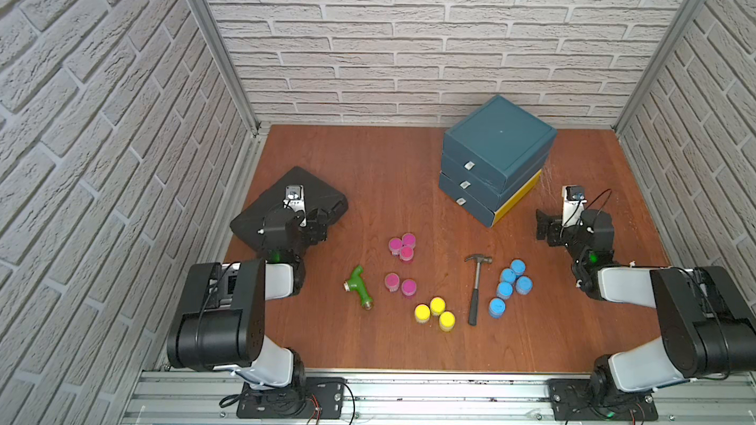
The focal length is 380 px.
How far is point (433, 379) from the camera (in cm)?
79.2
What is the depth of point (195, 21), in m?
0.95
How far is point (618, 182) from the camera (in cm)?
109.6
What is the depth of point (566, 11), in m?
0.97
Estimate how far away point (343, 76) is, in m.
1.13
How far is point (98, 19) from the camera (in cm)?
64.9
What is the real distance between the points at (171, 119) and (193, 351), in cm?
59.7
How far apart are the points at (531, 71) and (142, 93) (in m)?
0.95
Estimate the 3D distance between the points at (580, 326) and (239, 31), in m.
1.10
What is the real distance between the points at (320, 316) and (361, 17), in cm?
73.4
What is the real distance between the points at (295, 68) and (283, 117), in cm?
20.0
